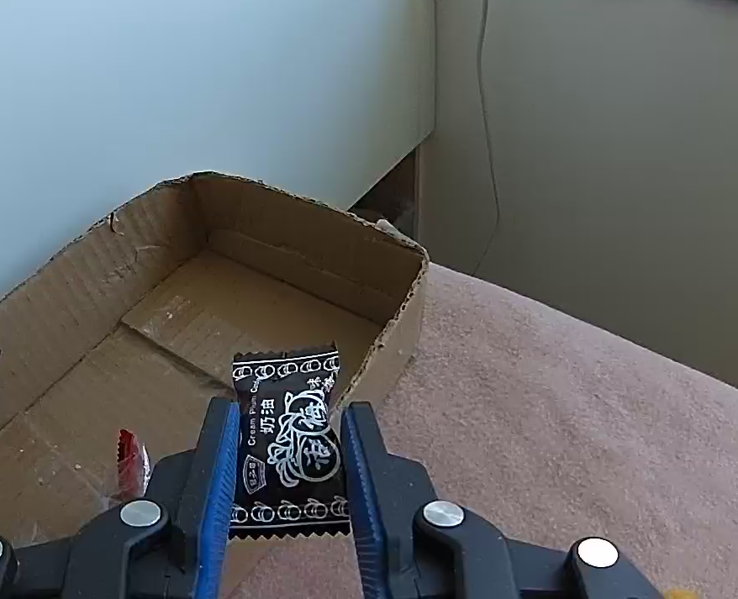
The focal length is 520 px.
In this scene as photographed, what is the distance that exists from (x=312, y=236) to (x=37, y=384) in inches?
6.83

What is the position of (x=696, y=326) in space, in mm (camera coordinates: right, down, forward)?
(452, 39, 606)

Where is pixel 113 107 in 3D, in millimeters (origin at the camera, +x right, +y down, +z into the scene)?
(-153, -118, 273)

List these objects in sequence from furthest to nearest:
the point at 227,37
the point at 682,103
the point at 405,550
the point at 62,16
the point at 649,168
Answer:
the point at 649,168 > the point at 682,103 > the point at 227,37 > the point at 62,16 > the point at 405,550

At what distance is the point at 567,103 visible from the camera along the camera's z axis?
554mm

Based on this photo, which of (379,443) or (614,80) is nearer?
(379,443)

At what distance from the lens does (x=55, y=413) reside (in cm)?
23.5

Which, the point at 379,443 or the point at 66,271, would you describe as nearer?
the point at 379,443

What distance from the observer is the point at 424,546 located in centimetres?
7.7

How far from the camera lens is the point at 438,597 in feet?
0.22

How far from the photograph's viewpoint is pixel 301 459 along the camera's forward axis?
112 millimetres

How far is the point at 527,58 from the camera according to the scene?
549 millimetres

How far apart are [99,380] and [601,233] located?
597mm

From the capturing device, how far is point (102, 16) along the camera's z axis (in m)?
0.24

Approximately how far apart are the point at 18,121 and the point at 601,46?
0.56 metres

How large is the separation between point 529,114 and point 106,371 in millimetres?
549

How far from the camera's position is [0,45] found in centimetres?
19.1
